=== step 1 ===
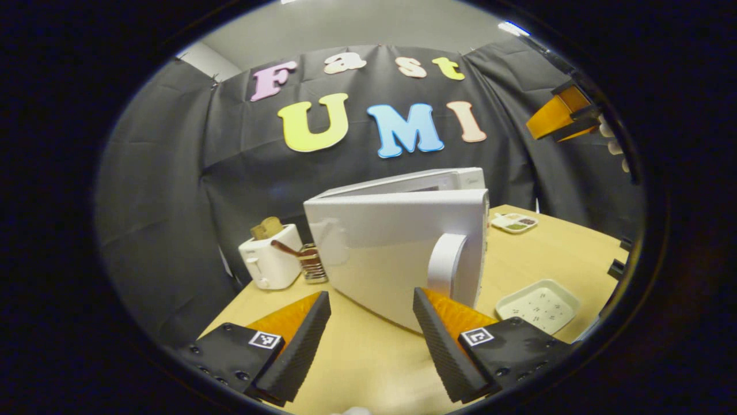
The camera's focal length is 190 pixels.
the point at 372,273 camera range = 265 mm
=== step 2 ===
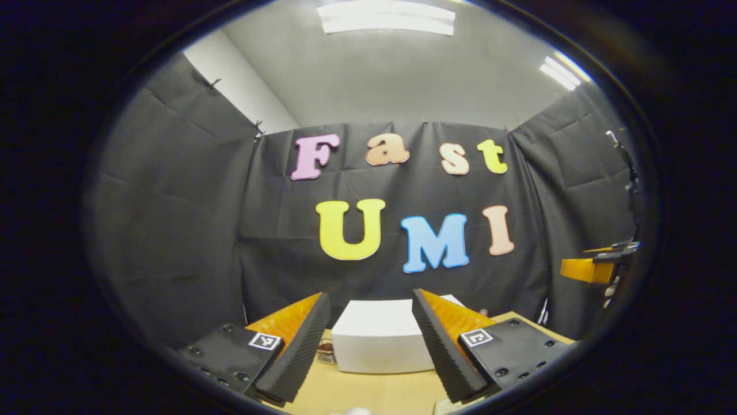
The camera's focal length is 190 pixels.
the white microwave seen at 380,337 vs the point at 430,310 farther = the white microwave seen at 380,337
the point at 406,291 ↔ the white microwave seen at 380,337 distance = 439 mm
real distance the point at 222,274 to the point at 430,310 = 1030 mm
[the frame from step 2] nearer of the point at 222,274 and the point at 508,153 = the point at 222,274
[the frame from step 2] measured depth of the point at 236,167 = 907 mm
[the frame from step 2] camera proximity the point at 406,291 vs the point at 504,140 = the point at 406,291
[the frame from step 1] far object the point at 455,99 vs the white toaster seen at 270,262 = the point at 455,99
